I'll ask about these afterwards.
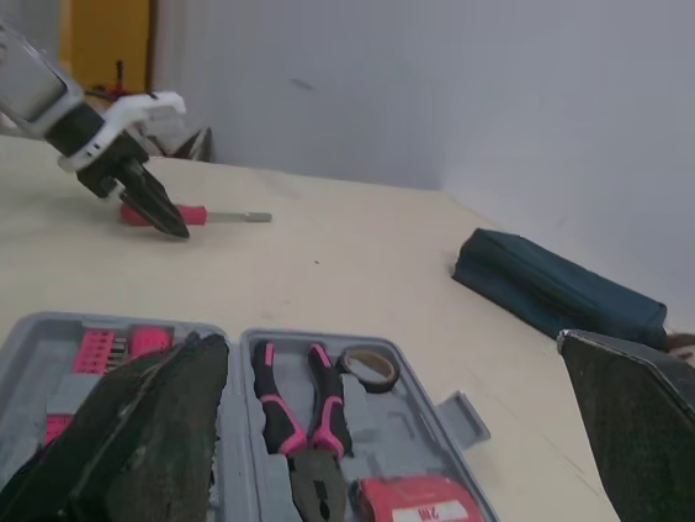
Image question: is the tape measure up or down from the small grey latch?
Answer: down
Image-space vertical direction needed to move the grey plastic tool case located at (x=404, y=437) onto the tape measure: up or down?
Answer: down
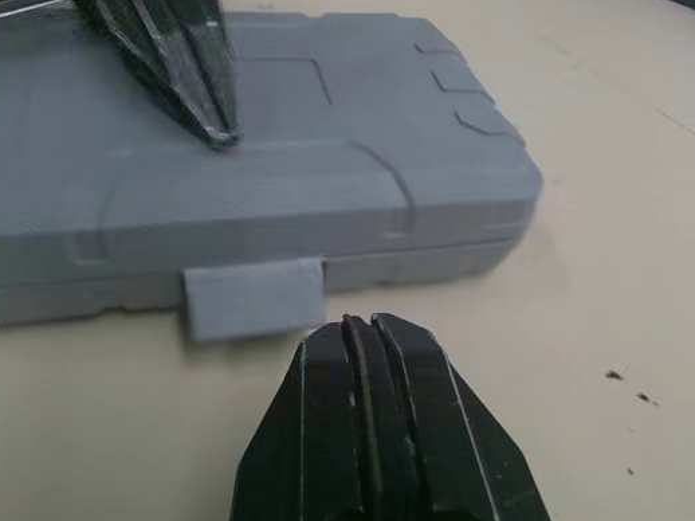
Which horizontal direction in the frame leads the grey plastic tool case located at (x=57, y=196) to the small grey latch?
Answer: right
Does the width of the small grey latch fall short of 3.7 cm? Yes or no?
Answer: yes
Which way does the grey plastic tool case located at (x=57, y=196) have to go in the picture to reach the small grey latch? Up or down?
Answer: down
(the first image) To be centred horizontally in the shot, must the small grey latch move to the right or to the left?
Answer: left
